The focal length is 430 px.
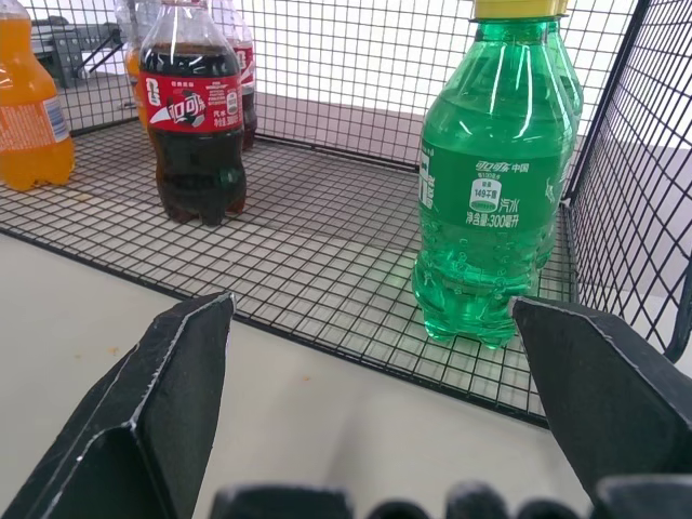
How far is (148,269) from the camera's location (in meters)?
0.26

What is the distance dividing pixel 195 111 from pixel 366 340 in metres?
0.18

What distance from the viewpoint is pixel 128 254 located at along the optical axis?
0.878 ft

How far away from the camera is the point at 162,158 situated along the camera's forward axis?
11.24 inches

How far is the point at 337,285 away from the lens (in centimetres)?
25.5

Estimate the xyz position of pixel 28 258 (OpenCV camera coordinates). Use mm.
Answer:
(-190, 0, 258)

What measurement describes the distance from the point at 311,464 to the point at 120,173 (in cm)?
32.4

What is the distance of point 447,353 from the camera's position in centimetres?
21.1

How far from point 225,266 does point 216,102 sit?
0.11 meters

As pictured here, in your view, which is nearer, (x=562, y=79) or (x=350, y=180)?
(x=562, y=79)

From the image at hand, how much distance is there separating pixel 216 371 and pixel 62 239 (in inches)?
9.82

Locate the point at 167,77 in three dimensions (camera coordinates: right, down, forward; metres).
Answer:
(-0.107, -0.112, 0.261)

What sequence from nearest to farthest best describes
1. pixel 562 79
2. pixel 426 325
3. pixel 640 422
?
pixel 640 422 < pixel 562 79 < pixel 426 325

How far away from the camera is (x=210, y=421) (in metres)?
0.08

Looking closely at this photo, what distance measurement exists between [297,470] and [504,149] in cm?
14.1

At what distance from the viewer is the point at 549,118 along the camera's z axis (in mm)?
157

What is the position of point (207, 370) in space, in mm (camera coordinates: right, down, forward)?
(-26, 22, 83)

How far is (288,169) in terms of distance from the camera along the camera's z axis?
0.41 meters

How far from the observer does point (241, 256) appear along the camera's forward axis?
274 mm

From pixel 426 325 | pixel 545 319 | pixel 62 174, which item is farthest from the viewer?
pixel 62 174

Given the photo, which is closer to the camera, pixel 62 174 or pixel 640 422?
pixel 640 422

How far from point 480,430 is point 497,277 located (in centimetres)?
6.7
